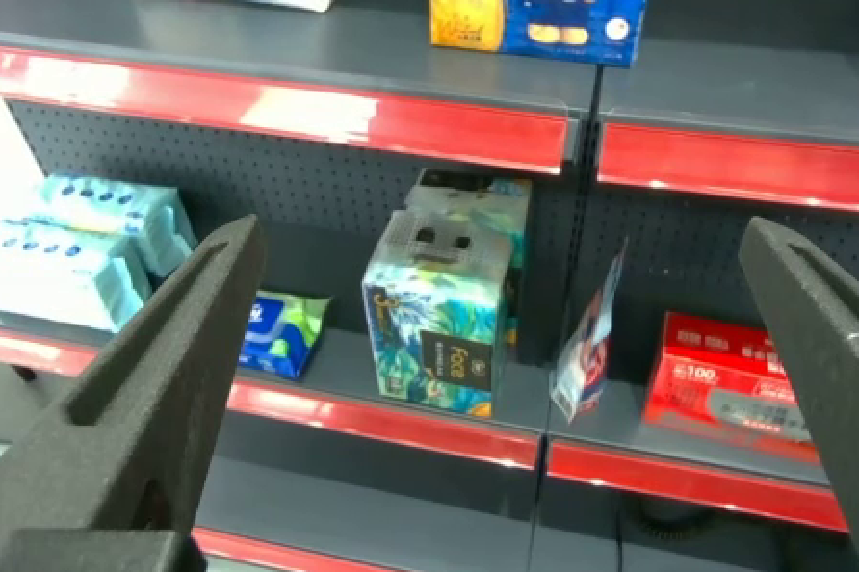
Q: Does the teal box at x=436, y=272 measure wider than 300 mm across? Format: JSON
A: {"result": false}
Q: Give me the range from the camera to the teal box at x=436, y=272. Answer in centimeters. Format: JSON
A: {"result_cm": 61.4}
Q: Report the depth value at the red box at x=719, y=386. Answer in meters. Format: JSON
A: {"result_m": 0.647}
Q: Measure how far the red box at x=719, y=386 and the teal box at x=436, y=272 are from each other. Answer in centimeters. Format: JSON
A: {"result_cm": 31.2}
